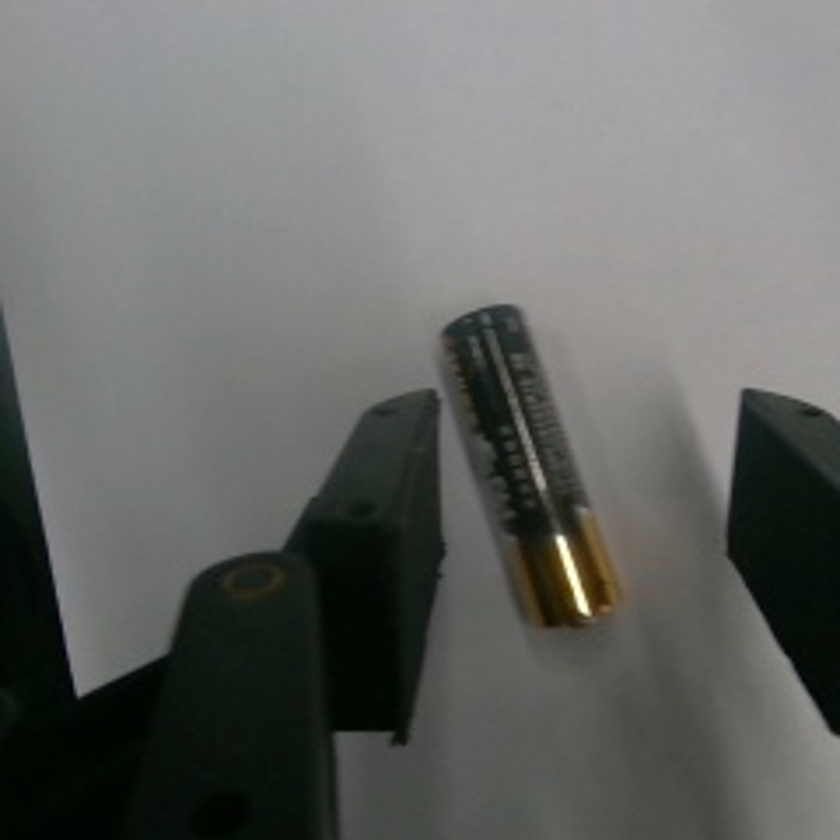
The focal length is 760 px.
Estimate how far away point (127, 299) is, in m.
0.14
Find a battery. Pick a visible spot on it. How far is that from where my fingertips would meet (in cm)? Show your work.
Where the fingertips would meet: pixel (576, 463), depth ≈ 11.2 cm
Battery: pixel (551, 540), depth ≈ 11.1 cm
Forward = object depth - fingertip depth = 11.1 - 11.2 = -0.1 cm
Right of the fingertips ≈ -0.4 cm
Down from the fingertips ≈ 1.1 cm
Straight-line distance = sqrt(forward^2 + right^2 + down^2) = sqrt((-0.1)^2 + (-0.4)^2 + 1.1^2) = 1.2 cm
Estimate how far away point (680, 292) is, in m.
0.13
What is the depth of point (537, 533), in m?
0.11
